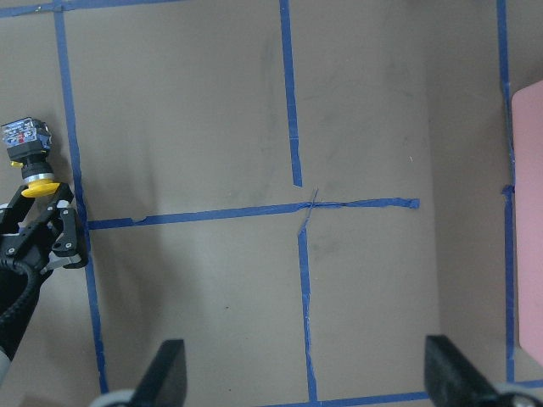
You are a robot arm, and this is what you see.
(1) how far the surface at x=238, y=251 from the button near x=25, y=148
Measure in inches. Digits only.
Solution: 9.7
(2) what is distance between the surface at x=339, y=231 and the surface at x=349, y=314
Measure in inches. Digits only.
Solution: 3.9
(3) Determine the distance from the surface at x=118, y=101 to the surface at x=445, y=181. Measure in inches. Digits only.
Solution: 14.6
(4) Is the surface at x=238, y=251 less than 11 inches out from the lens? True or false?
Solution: false
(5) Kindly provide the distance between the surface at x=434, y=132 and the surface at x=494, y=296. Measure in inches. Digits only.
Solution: 8.0
